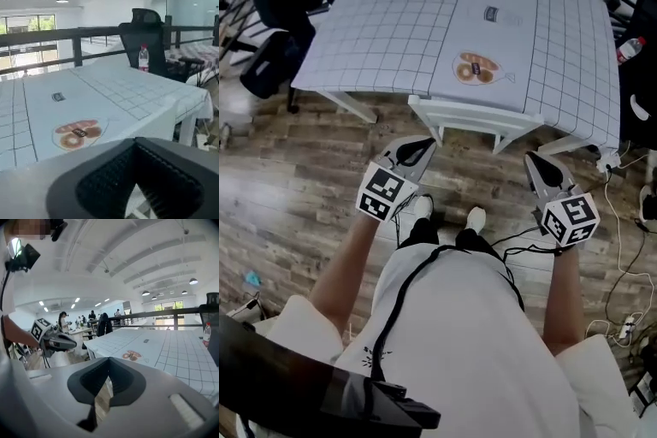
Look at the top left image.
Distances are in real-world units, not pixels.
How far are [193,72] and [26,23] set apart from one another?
20.981 ft

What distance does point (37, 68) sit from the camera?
1.06 meters

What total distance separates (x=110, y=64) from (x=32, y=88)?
0.57 m

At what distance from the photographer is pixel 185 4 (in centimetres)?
346.5

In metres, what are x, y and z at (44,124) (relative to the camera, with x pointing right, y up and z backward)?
(-0.206, -0.052, -0.501)

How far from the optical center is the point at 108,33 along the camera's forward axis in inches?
45.72

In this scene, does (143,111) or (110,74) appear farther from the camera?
(110,74)

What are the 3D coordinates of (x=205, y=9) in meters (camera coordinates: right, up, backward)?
(2.564, 2.554, -3.124)

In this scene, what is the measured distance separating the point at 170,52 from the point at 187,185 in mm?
1636

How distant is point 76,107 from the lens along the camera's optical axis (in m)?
0.59

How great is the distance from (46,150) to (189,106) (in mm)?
492

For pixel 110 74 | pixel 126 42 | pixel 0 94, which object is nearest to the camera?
pixel 0 94

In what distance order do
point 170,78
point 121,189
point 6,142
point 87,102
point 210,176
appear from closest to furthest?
1. point 210,176
2. point 121,189
3. point 6,142
4. point 87,102
5. point 170,78

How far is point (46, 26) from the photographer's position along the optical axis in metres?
5.59

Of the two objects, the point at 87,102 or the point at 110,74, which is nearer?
the point at 87,102

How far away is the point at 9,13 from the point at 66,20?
2.26 metres

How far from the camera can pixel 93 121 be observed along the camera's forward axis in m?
0.51

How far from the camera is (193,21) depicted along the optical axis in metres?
3.50

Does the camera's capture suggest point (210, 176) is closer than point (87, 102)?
Yes

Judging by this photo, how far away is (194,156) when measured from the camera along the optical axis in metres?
0.08

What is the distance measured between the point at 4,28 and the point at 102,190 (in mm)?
6943

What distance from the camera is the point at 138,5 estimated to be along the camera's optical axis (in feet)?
11.96

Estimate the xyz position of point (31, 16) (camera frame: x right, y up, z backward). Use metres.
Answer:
(-3.212, 3.463, -5.180)
